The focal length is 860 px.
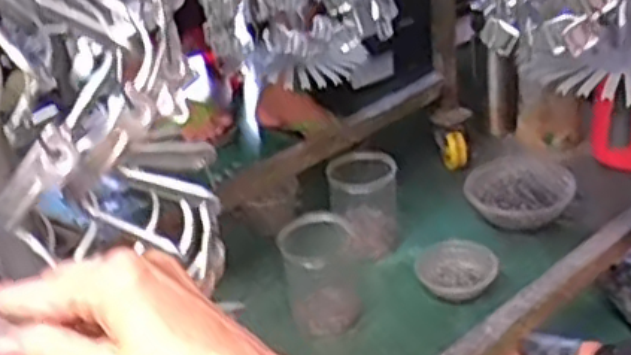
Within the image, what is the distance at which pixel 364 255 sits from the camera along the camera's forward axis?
130.9 cm

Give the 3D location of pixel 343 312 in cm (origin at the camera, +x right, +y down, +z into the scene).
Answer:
(3.9, 18.5, 117.5)

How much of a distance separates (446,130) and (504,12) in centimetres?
63.9

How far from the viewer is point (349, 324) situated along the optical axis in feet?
3.861

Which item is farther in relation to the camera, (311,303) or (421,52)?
(421,52)

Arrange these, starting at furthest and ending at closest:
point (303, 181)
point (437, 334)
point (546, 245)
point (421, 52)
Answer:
point (421, 52) > point (303, 181) > point (546, 245) > point (437, 334)

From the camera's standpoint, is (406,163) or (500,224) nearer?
(500,224)

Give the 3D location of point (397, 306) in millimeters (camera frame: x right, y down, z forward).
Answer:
(115, 181, 1199)

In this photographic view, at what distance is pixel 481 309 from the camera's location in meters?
1.172

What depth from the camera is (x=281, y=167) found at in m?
1.341

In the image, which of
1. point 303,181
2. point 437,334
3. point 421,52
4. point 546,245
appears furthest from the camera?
point 421,52

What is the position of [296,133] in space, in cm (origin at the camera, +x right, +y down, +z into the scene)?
(-3.6, -8.3, 162.9)

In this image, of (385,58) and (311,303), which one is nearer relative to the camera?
(311,303)

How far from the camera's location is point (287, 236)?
1.136m

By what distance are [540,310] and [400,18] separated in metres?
0.972

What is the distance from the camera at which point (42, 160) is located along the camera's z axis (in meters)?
0.371

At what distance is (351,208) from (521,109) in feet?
1.329

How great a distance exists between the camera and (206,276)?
1.584 feet

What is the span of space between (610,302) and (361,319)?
33.8 centimetres

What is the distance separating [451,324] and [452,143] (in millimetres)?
392

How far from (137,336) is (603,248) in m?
0.789

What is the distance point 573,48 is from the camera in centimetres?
76.6

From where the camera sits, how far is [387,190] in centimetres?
128.1
